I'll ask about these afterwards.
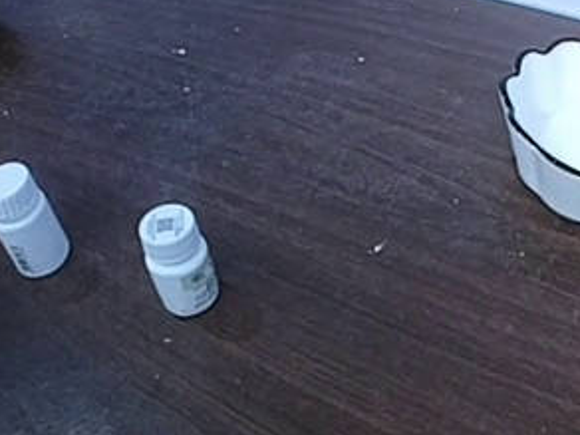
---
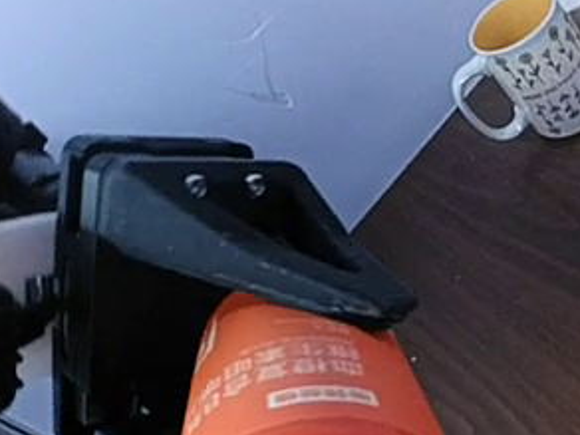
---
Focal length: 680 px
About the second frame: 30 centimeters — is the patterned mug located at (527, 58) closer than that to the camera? No.
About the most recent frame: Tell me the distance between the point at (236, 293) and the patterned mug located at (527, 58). 43.0 centimeters.
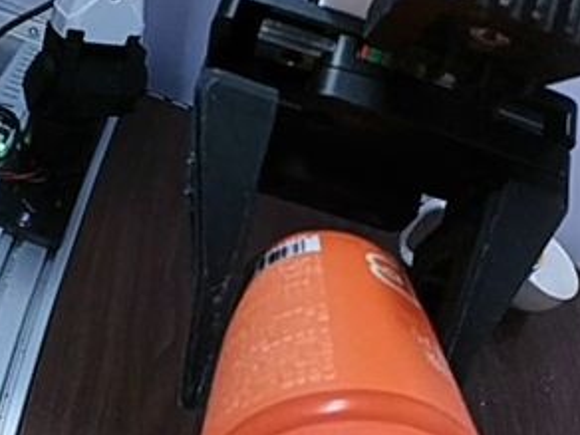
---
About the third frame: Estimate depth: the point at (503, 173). 16.3 centimeters.
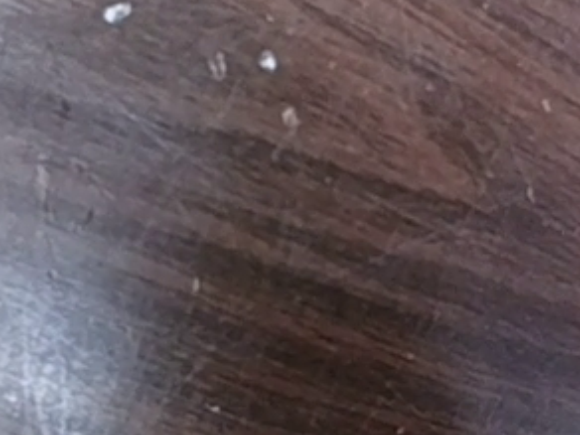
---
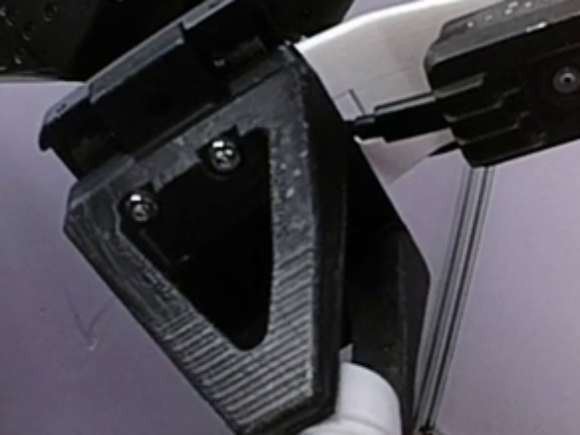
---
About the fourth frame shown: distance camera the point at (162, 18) 8.7 centimeters.
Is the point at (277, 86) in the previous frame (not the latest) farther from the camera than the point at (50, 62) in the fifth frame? No.
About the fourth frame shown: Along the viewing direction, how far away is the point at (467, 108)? 9.1 centimeters.
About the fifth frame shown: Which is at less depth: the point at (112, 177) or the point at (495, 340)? The point at (112, 177).
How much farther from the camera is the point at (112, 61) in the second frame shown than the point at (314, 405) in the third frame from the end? 55.7 centimeters.
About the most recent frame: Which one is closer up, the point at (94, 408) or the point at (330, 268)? The point at (330, 268).
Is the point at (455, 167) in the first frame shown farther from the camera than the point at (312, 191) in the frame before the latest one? Yes.
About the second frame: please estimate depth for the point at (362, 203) 80.2 centimeters.
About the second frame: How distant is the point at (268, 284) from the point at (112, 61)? 55.9 centimeters.
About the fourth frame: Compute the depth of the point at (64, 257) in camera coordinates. 9.1 centimeters.
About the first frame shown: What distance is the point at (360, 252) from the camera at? 33.6 centimeters.
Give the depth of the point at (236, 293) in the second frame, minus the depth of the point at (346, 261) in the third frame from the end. 2.3 centimeters.
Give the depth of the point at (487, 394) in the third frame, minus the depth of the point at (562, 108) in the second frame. 9.0 centimeters.
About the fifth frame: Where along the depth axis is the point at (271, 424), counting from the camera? 9.8 centimeters.
